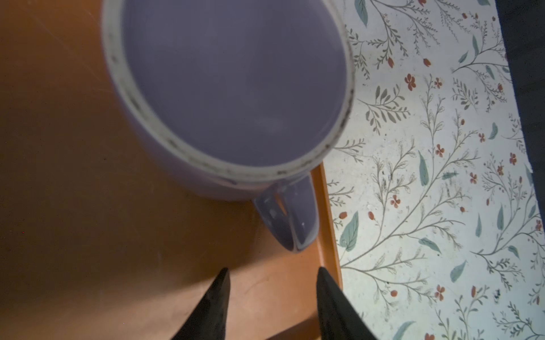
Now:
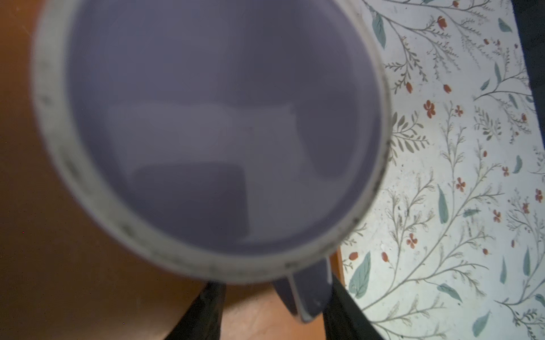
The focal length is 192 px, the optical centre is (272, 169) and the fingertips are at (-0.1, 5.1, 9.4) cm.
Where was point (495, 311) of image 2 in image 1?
[471, 260]
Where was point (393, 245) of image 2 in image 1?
[379, 205]
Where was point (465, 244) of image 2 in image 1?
[444, 204]
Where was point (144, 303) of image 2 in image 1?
[164, 259]
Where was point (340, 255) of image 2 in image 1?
[330, 215]
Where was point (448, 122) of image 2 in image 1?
[428, 94]
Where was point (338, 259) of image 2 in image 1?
[329, 218]
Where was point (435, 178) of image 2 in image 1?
[416, 145]
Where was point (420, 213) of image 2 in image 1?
[402, 177]
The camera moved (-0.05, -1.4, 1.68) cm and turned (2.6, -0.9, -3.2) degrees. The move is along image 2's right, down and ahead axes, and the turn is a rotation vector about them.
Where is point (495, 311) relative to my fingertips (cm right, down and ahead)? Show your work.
Same point in image 1: (471, 260)
Lens distortion: small, but non-square pixels can throw off triangulation
Depth by eye: about 19.0 cm
Right of the camera: about 22.2 cm
Down from the camera: about 13.2 cm
Offset = (right, down, depth) - fingertips = (22.2, 13.2, 19.0) - (-0.1, 5.1, 9.4) = (22.3, 8.1, 9.6) cm
Would closing now pinch that exact spot? no
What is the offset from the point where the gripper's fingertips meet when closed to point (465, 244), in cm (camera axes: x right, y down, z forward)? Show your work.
Same point in image 1: (444, 204)
Lens distortion: small
Corrected for the turn = (444, 204) rotated by (-2.6, 0.9, 3.2) degrees = (449, 224)
Disparity in y = 224 - 244 = -20 px
Pixels from centre = 224 - 169 = 55 px
Depth = (focal length * move down - pixels from centre * move ahead) / disparity = (192 * (-1.4) - 55 * 1.68) / (-20) = (-268.8 - 92.4) / (-20) = -361.2 / (-20) = 18.1 cm
Right of the camera: about 18.3 cm
Down from the camera: about 6.7 cm
Offset = (right, down, depth) - fingertips = (18.3, 6.7, 18.1) - (-0.1, 5.1, 9.4) = (18.4, 1.6, 8.7) cm
Would closing now pinch that exact spot? no
